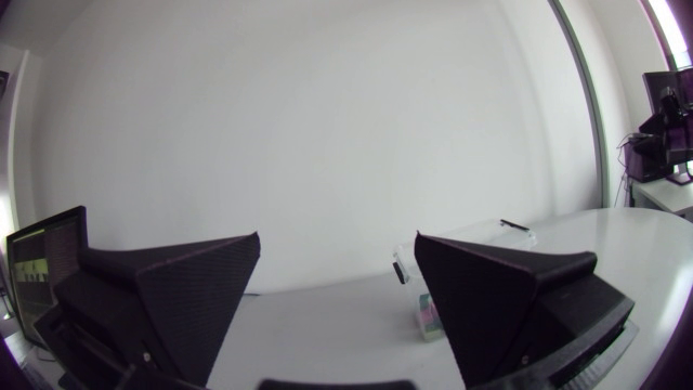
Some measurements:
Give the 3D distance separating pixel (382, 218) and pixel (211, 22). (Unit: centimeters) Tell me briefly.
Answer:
That's roughly 100.9 cm.
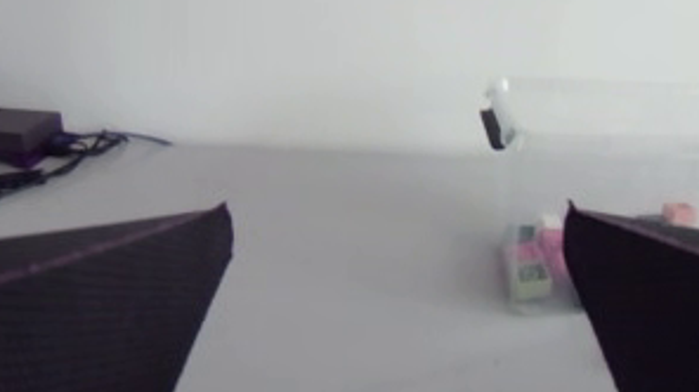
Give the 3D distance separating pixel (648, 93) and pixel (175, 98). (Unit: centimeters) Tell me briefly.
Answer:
That's roughly 67.6 cm.
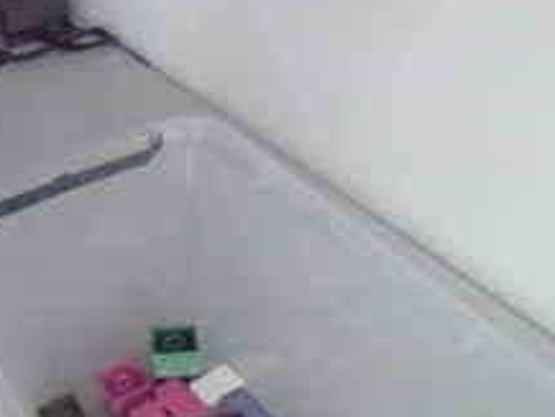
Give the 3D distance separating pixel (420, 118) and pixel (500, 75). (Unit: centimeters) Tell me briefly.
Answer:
That's roughly 9.5 cm.
